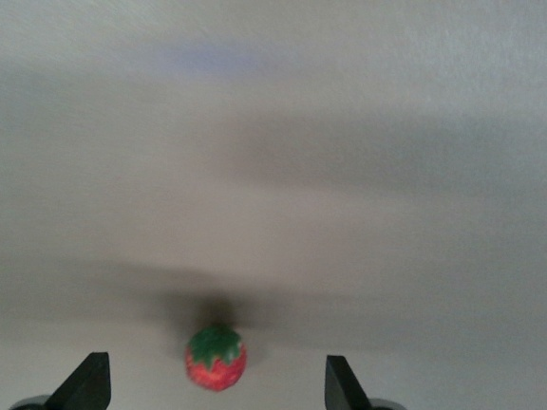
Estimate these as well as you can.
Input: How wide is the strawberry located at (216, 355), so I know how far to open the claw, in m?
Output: 0.030 m.
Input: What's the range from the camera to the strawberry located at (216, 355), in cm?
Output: 17.8 cm.
